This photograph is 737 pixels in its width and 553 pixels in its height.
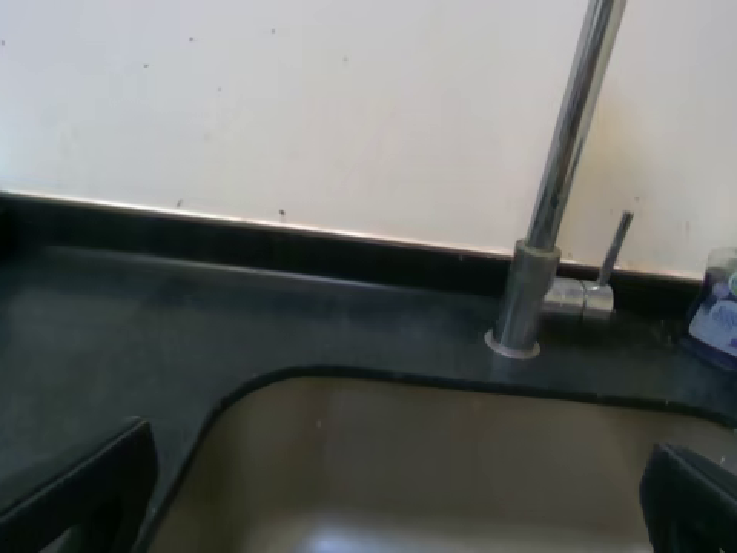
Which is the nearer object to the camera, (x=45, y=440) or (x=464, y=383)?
(x=45, y=440)

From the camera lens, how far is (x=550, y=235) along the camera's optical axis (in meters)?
0.389

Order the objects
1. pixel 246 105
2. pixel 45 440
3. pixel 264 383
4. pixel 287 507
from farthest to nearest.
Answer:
pixel 246 105 > pixel 287 507 > pixel 264 383 > pixel 45 440

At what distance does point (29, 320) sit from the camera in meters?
0.408

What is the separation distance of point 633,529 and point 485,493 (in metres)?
0.147

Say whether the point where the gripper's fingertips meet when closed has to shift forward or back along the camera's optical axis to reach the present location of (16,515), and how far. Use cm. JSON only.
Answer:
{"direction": "back", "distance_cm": 3.0}

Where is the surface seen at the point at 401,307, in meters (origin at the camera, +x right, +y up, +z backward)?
(0.032, -0.030, -0.480)

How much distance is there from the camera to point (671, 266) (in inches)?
20.10

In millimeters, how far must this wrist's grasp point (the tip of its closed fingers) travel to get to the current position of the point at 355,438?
331

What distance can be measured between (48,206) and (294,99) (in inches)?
10.16

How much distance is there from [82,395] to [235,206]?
22.3cm

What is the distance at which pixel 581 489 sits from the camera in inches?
16.85

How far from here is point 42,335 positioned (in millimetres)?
394

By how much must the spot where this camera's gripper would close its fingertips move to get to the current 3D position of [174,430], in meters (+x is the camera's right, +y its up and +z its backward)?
(-0.127, -0.065, -0.220)

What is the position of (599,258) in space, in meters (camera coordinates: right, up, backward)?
(0.241, 0.018, -0.510)

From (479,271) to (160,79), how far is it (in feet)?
1.121

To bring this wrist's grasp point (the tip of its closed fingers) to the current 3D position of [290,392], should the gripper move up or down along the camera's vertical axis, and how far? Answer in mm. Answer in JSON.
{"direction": "down", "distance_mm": 56}

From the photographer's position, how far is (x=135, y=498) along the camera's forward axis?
9.2 centimetres

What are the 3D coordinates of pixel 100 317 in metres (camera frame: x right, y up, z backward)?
(-0.217, -0.033, -0.420)

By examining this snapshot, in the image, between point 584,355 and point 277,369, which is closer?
point 277,369

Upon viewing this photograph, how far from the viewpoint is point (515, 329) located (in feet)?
1.387

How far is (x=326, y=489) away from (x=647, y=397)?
0.277m

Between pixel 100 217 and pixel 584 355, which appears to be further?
pixel 100 217

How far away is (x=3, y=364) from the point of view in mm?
362

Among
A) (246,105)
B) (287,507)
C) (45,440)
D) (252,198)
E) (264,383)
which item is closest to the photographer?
(45,440)

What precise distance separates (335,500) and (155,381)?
0.183 m

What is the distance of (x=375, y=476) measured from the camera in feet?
1.407
